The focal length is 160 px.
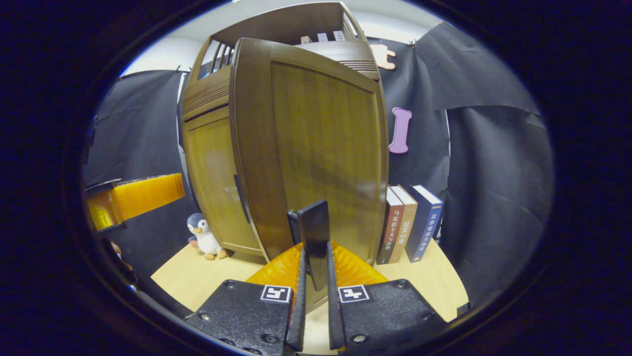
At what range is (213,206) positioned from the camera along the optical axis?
1.381 ft

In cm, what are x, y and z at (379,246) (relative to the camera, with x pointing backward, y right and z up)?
(-47.5, 21.7, -25.5)

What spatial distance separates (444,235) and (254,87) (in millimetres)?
1359

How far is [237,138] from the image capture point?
11.7 cm

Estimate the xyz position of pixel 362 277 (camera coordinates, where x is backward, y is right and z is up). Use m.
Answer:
(-0.082, 0.029, -0.069)

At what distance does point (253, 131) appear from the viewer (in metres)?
0.126

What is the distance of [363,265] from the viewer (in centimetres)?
9.5

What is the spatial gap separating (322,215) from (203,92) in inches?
19.48

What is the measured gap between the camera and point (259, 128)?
130 mm

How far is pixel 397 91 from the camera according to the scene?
0.769 metres

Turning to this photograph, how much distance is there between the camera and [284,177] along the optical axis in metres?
0.158

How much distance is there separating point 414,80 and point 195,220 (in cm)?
150.2

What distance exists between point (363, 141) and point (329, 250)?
206 mm

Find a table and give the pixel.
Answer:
(435,284)

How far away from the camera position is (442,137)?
780 mm

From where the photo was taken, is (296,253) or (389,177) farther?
(389,177)

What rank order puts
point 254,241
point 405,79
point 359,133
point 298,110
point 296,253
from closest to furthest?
point 296,253 < point 298,110 < point 359,133 < point 254,241 < point 405,79

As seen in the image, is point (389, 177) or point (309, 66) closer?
point (309, 66)
